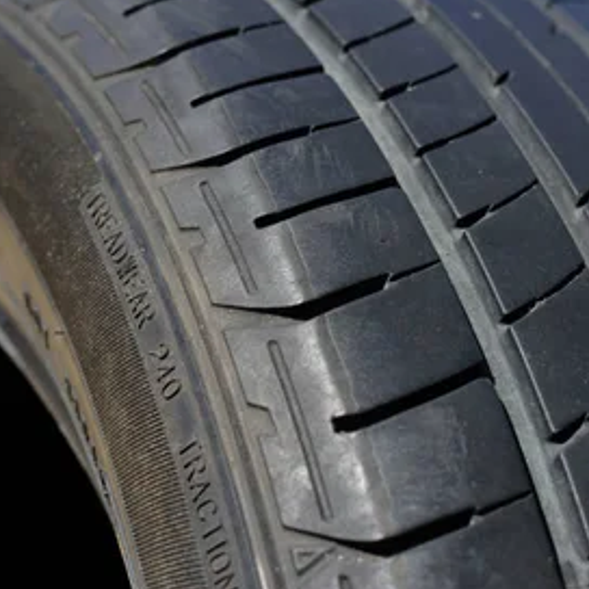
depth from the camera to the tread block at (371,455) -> 35.4 cm.
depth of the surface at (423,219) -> 39.0 cm.
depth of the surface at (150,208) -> 39.2 cm.
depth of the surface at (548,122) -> 42.2 cm.
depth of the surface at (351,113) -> 40.6 cm.
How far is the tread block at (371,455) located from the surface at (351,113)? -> 7.6 cm.
